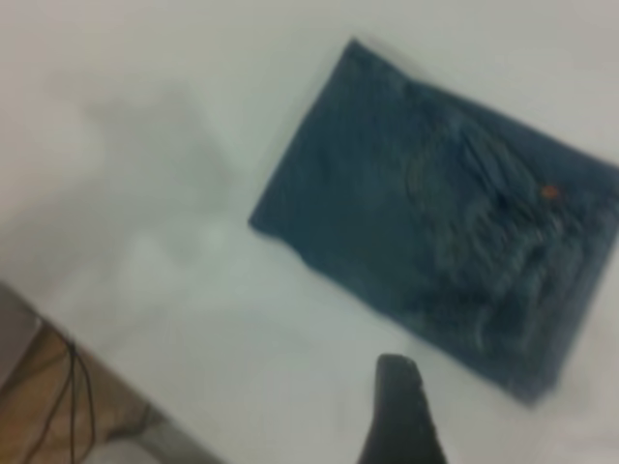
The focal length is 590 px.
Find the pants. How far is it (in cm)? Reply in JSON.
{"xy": [435, 203], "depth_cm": 48.2}
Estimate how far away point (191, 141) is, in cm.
54.4
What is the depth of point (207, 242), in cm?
52.9
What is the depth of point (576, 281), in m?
0.466
